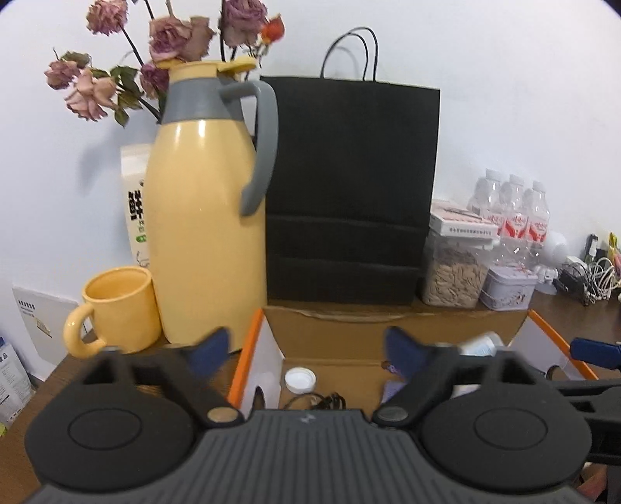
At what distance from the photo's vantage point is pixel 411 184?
368 millimetres

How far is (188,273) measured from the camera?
0.879 ft

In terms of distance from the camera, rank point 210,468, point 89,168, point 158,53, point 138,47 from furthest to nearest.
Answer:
1. point 89,168
2. point 138,47
3. point 158,53
4. point 210,468

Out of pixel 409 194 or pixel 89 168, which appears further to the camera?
pixel 89 168

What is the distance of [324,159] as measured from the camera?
373 millimetres

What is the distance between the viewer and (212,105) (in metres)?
0.236

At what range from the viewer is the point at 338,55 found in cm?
40.1

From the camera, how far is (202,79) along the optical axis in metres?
0.224

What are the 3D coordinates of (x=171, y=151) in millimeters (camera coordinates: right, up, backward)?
(-128, 100, -237)

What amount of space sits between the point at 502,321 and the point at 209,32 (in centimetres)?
48.2

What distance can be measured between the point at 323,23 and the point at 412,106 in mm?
237

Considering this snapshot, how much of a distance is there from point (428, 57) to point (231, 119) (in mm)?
389

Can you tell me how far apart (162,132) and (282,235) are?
0.720ft

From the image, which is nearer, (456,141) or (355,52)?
(355,52)

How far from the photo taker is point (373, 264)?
16.30 inches

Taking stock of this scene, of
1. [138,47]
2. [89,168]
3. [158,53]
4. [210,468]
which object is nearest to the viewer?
[210,468]

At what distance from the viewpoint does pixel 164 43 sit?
0.222 m

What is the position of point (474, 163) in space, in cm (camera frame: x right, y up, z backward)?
(30.9, 17.9, -45.7)

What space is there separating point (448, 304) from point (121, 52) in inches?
30.97

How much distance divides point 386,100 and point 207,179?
25.6cm

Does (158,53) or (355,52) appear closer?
(158,53)

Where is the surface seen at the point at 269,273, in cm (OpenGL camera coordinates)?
(-5.8, -2.1, -42.7)

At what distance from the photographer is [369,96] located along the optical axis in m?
0.337
